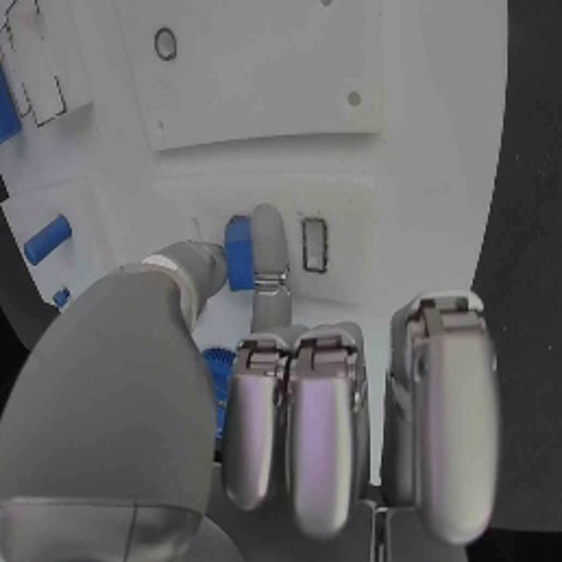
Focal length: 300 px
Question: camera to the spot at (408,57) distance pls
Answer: 96 mm

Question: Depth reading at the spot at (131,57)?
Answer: 115 mm

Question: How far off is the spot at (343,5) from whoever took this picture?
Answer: 88 mm

